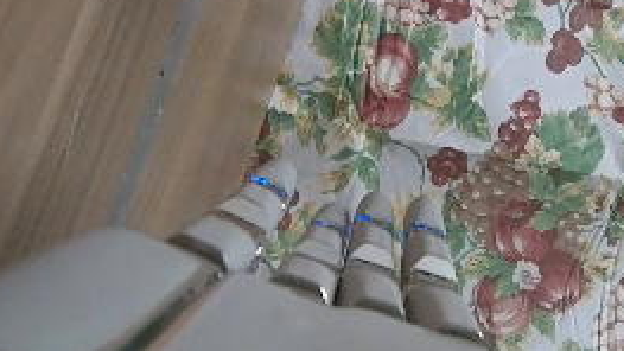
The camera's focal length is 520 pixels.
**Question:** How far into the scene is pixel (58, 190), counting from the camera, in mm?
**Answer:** Looks like 242 millimetres.

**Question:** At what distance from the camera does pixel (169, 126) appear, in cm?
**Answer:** Its depth is about 32.8 centimetres.

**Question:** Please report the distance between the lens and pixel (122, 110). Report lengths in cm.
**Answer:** Close to 27.0 centimetres.

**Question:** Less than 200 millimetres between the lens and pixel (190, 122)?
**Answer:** No.

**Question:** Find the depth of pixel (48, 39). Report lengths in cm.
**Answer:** Looks like 20.5 centimetres.

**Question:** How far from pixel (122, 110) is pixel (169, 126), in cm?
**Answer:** Somewhere around 5.9 centimetres.

